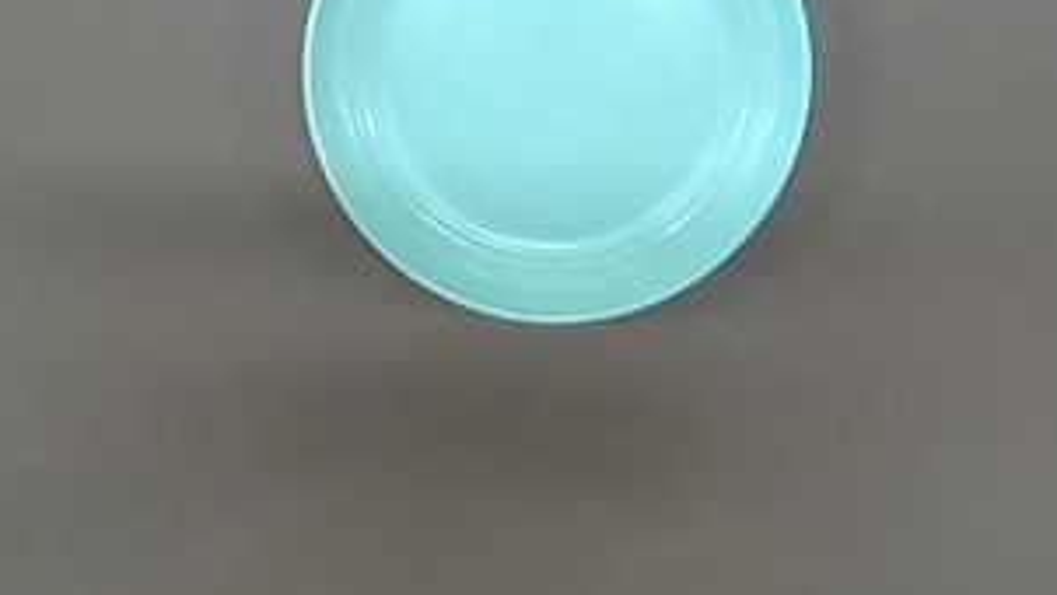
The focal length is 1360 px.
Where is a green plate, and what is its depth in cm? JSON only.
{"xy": [558, 47], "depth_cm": 54.5}
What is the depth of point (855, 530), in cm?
58.4
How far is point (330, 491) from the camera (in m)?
0.58
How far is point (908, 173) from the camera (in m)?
0.56
